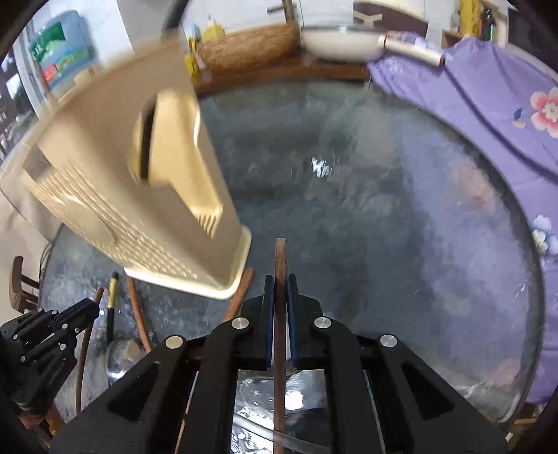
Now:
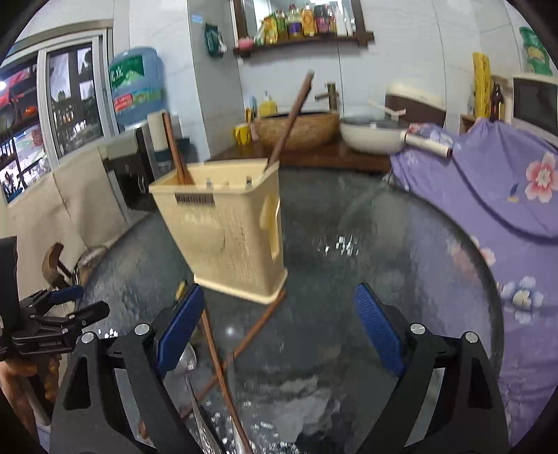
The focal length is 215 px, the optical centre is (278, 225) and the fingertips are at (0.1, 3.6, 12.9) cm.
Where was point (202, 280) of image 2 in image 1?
[133, 272]
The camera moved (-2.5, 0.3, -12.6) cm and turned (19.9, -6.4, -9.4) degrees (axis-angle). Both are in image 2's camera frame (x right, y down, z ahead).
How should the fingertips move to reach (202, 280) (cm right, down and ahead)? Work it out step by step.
Match in image 1: (133, 272)
Lens distortion: too large to triangulate
Estimated depth ≈ 29.6 cm
Right of the camera ≈ -11.2 cm
Down from the camera ≈ 8.0 cm
From the fingertips = (right, down, depth) - fingertips = (-11.2, 8.0, 29.6) - (0.1, 3.6, 12.9) = (-11.3, 4.4, 16.7) cm
Between the fingers? no
